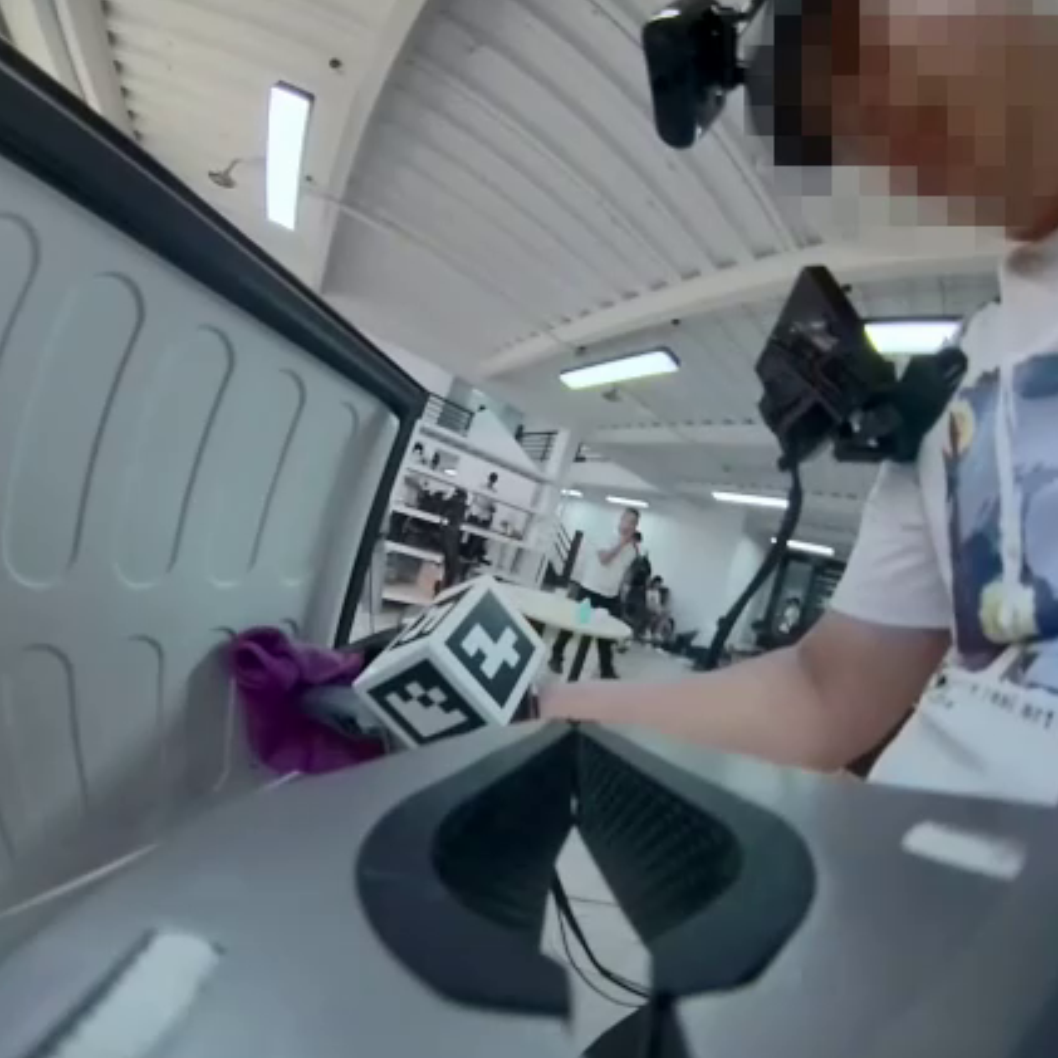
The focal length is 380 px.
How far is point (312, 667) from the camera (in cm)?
23.7
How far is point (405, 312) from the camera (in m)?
3.124
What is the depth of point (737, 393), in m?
2.899
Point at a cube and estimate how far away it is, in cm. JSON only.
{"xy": [463, 667], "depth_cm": 18.7}
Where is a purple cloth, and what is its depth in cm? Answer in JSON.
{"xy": [272, 672], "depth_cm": 21.1}
